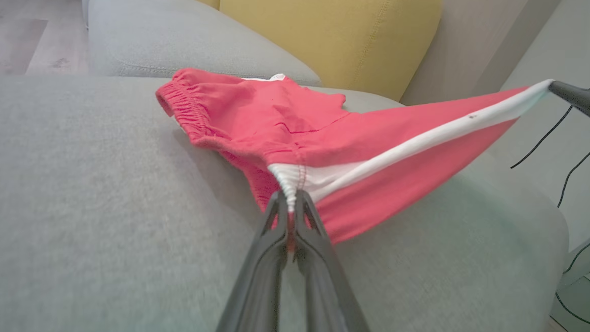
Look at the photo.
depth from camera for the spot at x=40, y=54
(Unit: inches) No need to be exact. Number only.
44
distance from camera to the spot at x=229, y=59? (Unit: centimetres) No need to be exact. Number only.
59
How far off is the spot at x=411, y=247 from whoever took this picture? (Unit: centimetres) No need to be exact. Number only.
20
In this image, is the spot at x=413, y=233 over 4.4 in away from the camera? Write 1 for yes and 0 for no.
1
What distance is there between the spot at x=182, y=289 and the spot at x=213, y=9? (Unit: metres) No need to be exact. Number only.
1.31
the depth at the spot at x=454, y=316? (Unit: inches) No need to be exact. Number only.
7
